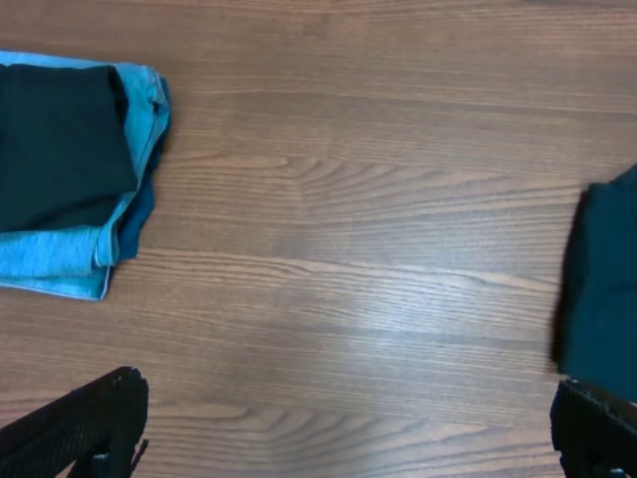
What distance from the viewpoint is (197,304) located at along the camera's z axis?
49.0 cm

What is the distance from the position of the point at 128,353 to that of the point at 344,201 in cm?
29.2

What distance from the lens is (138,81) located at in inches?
17.99

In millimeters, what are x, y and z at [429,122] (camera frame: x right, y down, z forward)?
(137, -143, 523)

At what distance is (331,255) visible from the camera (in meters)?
0.492

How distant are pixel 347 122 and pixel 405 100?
0.079 meters

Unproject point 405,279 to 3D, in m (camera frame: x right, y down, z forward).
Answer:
(0.098, 0.046, 0.480)

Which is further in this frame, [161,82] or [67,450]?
[161,82]

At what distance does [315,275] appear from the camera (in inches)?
19.23

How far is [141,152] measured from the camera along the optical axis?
1.508ft

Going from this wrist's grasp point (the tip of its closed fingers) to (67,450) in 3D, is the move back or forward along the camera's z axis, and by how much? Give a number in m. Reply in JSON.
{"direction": "back", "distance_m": 0.021}

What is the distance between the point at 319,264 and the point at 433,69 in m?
0.289

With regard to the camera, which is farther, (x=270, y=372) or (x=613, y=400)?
(x=270, y=372)

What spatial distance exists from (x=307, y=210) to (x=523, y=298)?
0.265 meters

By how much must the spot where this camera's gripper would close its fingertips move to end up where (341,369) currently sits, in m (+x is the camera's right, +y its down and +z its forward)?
(0.019, 0.106, 0.367)

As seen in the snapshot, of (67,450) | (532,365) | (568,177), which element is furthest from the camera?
(568,177)

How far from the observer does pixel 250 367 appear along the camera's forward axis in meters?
0.470

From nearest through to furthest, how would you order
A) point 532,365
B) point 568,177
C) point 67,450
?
point 67,450
point 532,365
point 568,177

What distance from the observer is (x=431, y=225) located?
0.492 meters

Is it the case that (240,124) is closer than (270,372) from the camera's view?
No

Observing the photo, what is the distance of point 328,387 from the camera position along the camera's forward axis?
0.459m

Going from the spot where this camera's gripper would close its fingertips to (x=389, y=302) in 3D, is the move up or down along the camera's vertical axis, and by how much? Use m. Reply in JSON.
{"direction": "down", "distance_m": 0.036}

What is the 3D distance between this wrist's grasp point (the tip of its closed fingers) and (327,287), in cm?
39.0

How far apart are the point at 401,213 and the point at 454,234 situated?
66 millimetres

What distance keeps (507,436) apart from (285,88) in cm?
47.5

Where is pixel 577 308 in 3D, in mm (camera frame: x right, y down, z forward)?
(270, 73, 427)

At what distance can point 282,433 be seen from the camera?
452 mm
